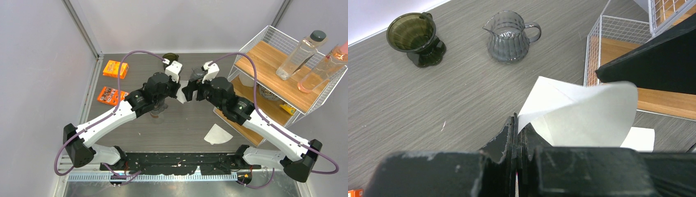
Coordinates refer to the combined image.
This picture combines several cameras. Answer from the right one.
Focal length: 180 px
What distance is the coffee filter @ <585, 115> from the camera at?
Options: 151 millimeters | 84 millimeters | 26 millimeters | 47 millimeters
151 millimeters
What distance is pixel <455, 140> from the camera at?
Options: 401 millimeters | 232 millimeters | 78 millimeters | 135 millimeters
401 millimeters
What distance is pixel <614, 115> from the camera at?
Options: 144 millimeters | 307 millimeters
144 millimeters
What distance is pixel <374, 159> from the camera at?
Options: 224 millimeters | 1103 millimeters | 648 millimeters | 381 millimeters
381 millimeters
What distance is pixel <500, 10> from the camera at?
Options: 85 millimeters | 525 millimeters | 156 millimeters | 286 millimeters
525 millimeters
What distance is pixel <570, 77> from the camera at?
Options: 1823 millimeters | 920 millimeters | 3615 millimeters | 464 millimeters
464 millimeters
